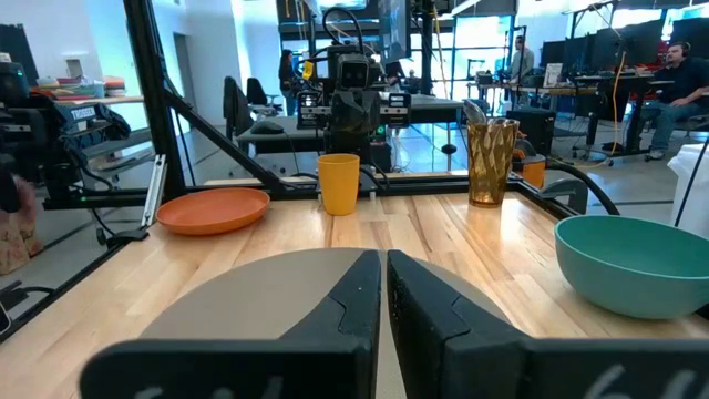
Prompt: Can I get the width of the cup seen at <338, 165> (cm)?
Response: I'd put it at 6.8 cm.

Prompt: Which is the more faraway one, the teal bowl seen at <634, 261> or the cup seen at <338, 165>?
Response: Looks like the cup.

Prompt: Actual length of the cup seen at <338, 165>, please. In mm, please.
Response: Looks like 118 mm.

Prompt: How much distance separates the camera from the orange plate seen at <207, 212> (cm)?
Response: I'd say 68.9 cm.

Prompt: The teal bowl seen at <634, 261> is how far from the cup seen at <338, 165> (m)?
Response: Around 0.436 m, point to point.

